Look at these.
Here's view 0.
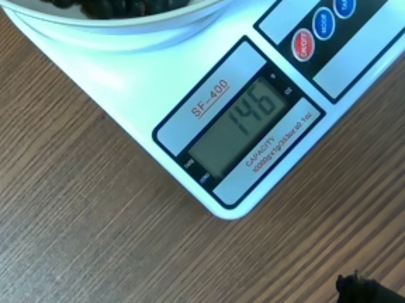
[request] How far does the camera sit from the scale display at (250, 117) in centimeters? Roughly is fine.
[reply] 23
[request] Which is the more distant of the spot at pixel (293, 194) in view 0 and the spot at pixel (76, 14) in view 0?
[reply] spot at pixel (293, 194) in view 0
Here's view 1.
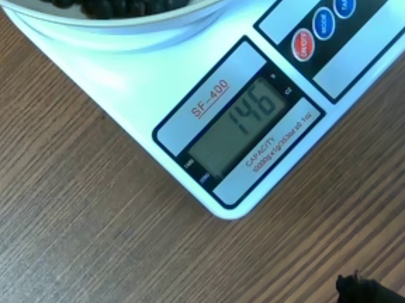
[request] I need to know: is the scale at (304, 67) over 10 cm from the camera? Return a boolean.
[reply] True
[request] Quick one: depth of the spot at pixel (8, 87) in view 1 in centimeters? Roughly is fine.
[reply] 24
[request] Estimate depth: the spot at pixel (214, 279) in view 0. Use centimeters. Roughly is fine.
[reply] 25
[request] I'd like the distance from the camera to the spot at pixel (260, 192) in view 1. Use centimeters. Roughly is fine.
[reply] 23
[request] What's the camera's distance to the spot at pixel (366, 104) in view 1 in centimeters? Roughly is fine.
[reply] 25
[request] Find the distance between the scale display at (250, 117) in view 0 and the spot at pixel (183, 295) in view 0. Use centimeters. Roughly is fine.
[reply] 10
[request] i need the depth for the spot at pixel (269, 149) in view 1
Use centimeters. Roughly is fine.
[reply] 23
